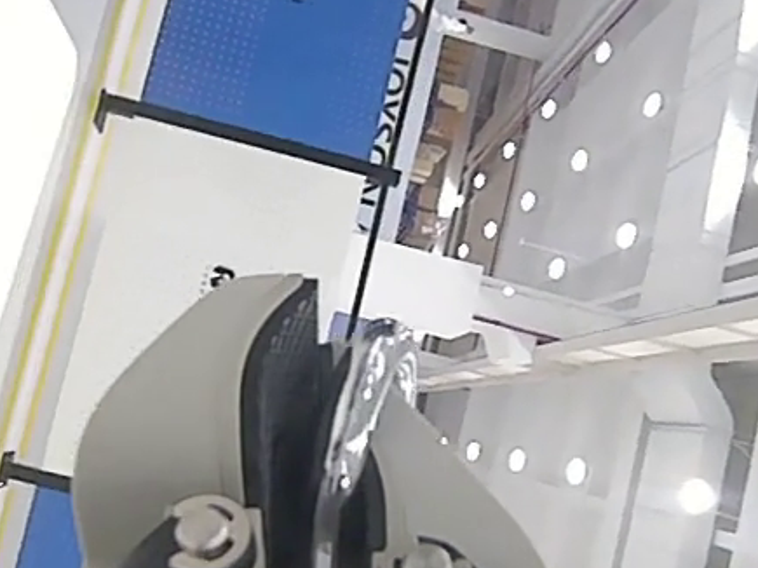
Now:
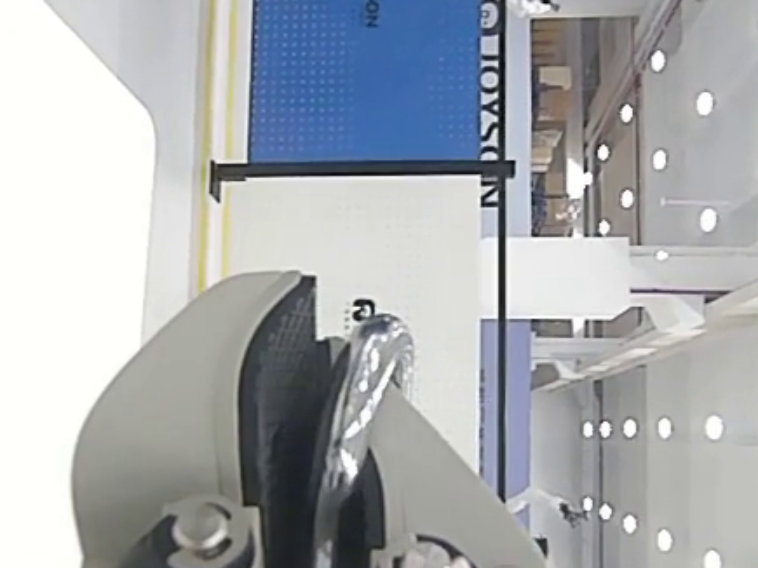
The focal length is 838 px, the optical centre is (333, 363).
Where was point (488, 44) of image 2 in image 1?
[402, 48]
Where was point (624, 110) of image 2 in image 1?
[507, 146]
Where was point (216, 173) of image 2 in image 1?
[105, 103]
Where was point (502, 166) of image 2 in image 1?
[388, 172]
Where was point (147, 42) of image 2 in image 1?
out of view
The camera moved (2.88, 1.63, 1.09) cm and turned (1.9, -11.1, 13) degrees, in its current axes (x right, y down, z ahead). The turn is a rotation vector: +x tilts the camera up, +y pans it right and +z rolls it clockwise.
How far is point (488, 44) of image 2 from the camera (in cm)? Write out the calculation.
Same point in image 1: (402, 48)
Lens distortion: small
With the camera's turn undone = (402, 48) rotated by (-1.9, 11.1, -13) degrees = (495, 45)
Disparity in x = 495 − 488 = 7 px, too small to triangulate
Depth ≈ 333.8 cm
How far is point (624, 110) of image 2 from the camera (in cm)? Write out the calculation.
Same point in image 1: (507, 146)
Lens distortion: small
With the camera's turn undone = (507, 146) rotated by (-1.9, 11.1, -13) degrees = (627, 110)
Disparity in x = 627 − 624 = 3 px, too small to triangulate
Depth ≈ 725.6 cm
